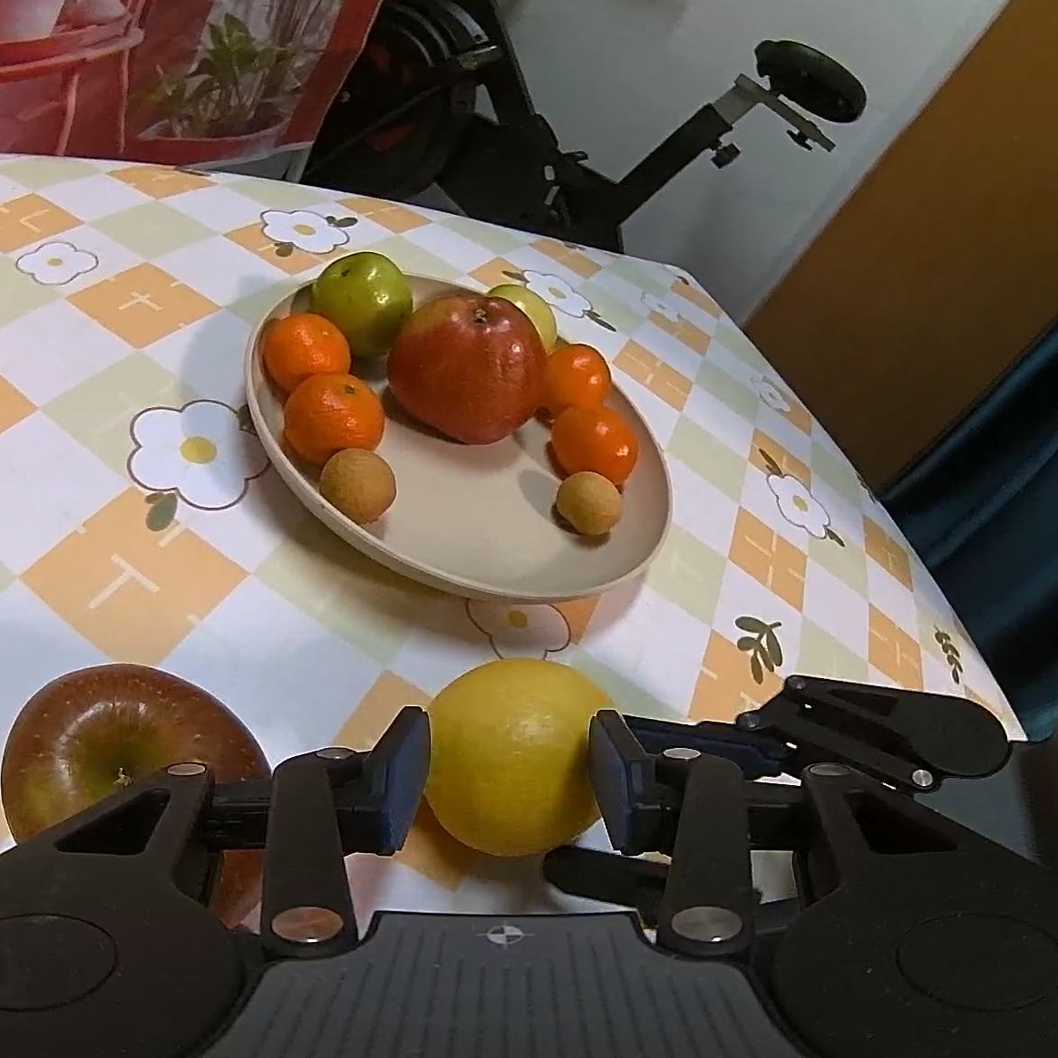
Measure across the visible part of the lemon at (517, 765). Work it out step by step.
Real size ≈ 5.0 cm
Edge pixels: (514, 855), (521, 658)
Size in the image = sqrt((521 - 514)^2 + (855 - 658)^2) = 197 px
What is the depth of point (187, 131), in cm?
81.4
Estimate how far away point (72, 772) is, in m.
0.106
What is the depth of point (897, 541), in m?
0.477
